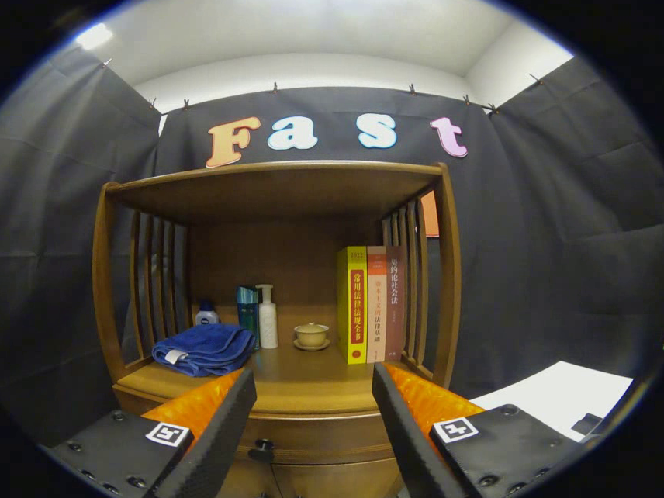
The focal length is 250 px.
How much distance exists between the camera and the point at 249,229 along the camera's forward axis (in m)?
0.67

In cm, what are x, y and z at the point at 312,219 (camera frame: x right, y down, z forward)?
(-5.2, -9.0, 67.6)

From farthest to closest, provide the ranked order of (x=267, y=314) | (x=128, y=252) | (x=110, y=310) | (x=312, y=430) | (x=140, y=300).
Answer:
1. (x=128, y=252)
2. (x=267, y=314)
3. (x=140, y=300)
4. (x=110, y=310)
5. (x=312, y=430)

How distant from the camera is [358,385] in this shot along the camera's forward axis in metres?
0.37

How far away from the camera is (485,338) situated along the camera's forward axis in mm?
967

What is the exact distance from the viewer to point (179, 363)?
0.36 metres

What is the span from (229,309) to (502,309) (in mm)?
1157

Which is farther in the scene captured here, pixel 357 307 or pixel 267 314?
pixel 267 314

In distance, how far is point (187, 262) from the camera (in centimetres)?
62.3

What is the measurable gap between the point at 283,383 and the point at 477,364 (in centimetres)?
105.2

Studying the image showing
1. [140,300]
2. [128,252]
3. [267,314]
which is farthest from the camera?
[128,252]

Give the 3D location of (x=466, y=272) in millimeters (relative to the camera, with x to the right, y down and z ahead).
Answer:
(590, 106, 995)

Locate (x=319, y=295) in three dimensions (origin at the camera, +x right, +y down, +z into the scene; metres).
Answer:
(-0.033, 0.139, 0.659)

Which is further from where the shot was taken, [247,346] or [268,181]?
[247,346]

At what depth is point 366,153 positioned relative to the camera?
1022 millimetres

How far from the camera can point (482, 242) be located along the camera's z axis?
1.01m

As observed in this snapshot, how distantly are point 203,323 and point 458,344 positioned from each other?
1032 millimetres

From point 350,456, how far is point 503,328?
3.536 feet

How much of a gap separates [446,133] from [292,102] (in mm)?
781

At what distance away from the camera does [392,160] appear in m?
1.02

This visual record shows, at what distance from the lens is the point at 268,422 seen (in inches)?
10.27

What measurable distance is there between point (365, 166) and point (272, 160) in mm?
778

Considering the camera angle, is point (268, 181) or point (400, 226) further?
point (400, 226)
